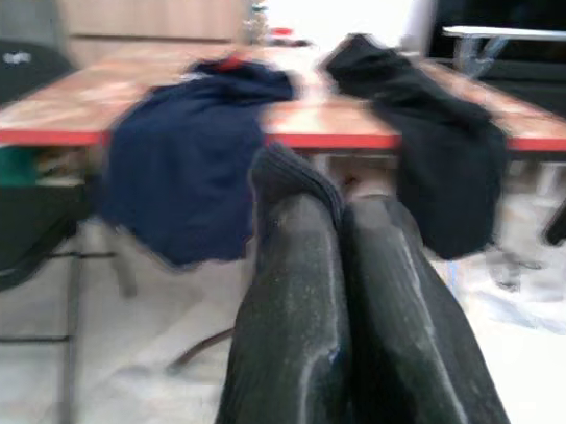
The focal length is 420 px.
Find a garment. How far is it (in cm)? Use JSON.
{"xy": [180, 154], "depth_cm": 52.4}
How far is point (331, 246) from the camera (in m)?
0.072
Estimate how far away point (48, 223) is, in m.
0.892
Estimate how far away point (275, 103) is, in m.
0.702
